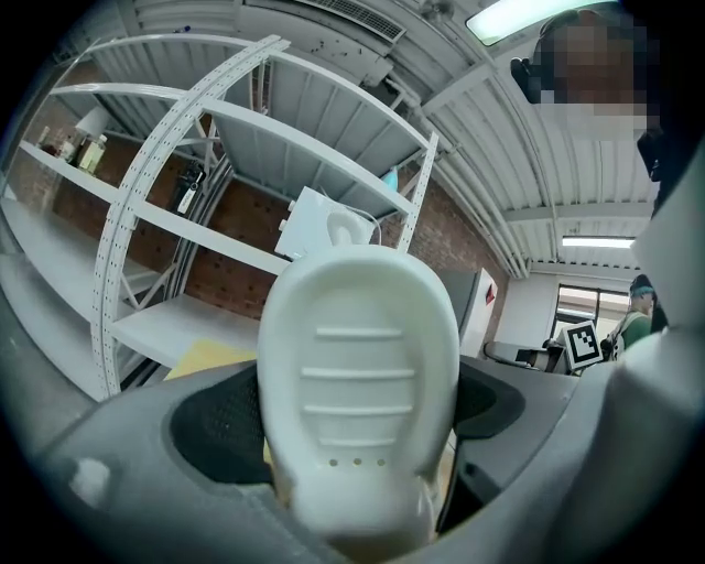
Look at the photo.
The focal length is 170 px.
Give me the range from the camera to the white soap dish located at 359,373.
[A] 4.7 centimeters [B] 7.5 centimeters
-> B
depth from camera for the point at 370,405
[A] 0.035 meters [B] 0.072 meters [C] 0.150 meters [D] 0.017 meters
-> B
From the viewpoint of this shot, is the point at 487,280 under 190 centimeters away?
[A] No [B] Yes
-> B
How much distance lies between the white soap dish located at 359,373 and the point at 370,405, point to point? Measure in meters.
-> 0.019 meters.
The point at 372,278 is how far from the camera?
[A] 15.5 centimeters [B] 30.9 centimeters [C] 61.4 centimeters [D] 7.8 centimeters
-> D
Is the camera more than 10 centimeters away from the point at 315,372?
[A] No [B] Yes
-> A
